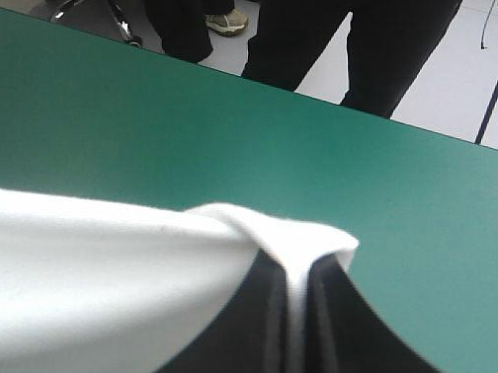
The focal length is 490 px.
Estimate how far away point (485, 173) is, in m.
0.663
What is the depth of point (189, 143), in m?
0.648
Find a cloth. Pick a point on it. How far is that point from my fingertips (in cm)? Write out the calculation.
Where the fingertips would meet: at (295, 277), depth ≈ 12.2 cm
Cloth: at (402, 18), depth ≈ 91.3 cm
Forward = object depth - fingertip depth = 91.3 - 12.2 = 79.1 cm
Right of the fingertips ≈ 20.8 cm
Down from the fingertips ≈ -27.6 cm
Distance = sqrt(forward^2 + right^2 + down^2) = sqrt(79.1^2 + 20.8^2 + (-27.6)^2) = 86.3 cm
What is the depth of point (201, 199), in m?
0.593
